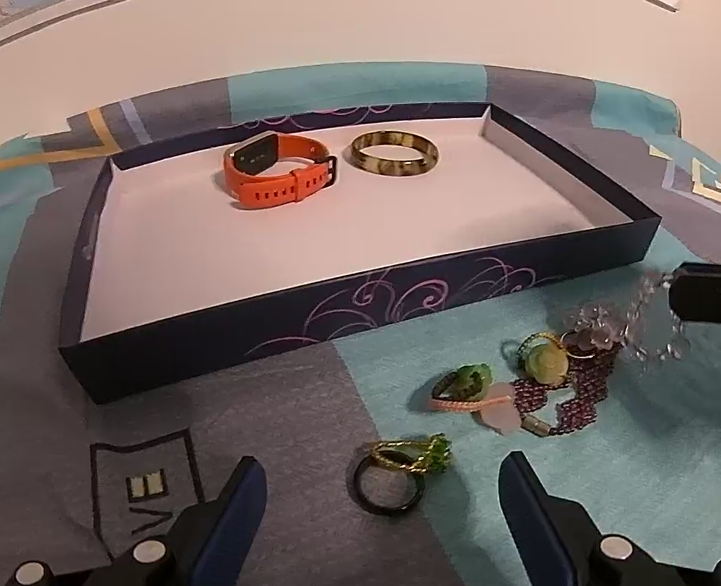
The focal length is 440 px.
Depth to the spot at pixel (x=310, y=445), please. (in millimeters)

About 139 millimeters.

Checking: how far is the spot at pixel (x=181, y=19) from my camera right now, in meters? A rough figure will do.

About 0.30 meters.

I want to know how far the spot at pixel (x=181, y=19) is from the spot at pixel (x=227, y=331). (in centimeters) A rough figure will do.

About 30 centimeters.

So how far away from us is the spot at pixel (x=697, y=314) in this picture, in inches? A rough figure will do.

About 5 inches.

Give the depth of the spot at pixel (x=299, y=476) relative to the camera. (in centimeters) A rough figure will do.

About 13 centimeters.

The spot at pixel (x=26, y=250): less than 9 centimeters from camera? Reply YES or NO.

NO.

